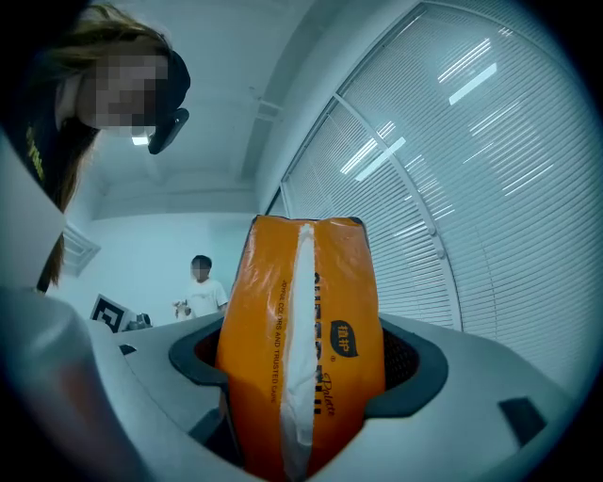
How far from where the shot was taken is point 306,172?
1268 mm

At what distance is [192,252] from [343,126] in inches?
87.50

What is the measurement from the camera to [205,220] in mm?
1887

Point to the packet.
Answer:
[301,329]

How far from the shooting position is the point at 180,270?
1.53 meters

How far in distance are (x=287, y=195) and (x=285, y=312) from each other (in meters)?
1.63

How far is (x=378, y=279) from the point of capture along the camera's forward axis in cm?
70.3

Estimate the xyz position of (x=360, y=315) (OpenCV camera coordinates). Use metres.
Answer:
(0.033, 0.044, 0.073)

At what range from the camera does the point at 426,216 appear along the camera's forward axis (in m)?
0.48

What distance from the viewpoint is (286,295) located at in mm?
79

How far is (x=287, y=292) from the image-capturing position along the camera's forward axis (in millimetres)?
79

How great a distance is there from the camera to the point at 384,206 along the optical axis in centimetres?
66.4

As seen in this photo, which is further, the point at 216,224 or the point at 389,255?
the point at 216,224

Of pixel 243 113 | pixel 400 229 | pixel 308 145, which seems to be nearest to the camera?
pixel 400 229

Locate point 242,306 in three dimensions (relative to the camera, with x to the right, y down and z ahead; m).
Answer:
(-0.034, 0.039, 0.074)

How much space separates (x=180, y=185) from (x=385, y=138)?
9.429 feet

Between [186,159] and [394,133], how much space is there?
2.82 m

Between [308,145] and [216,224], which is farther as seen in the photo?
[216,224]
